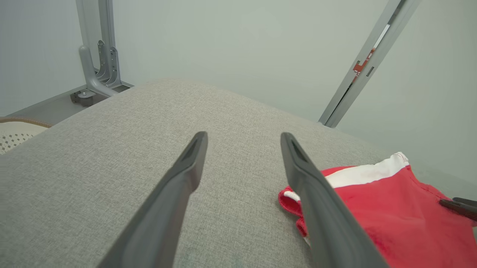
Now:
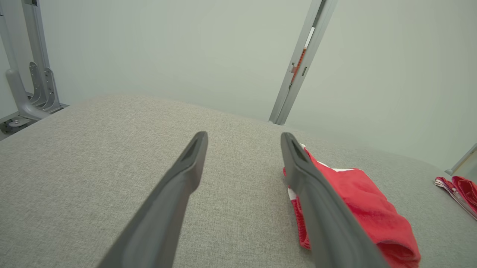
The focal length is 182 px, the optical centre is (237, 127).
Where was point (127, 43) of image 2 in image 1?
[186, 28]
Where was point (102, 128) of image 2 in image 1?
[165, 114]
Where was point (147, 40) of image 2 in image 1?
[206, 26]
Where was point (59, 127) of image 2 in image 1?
[127, 107]
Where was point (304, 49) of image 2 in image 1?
[373, 47]
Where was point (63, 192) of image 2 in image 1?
[131, 177]
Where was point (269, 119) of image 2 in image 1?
[319, 119]
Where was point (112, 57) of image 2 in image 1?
[171, 41]
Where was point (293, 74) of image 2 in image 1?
[356, 73]
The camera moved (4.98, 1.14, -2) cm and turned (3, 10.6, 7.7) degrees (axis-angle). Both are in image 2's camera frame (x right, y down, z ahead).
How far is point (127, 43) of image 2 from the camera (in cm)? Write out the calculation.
Match in image 1: (186, 28)
Lens distortion: small
Without the rotation = (186, 28) rotated by (-3, -10.6, -7.7) degrees = (136, 43)
Shift in x = 136 - 127 = 9 px, too small to triangulate
Estimated depth ≈ 68.5 cm
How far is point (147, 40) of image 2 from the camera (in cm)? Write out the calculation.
Match in image 1: (206, 26)
Lens distortion: small
Without the rotation = (206, 26) rotated by (-3, -10.6, -7.7) degrees = (158, 40)
Shift in x = 158 - 147 = 11 px
Pixels from centre = 158 - 237 = -79 px
Depth = (focal length * move right - pixels from centre * move ahead) / shift = (182 * 4.98 - (-79) * (-2)) / 11 = (906.36 - 158) / 11 = 748.36 / 11 = 68.0 cm
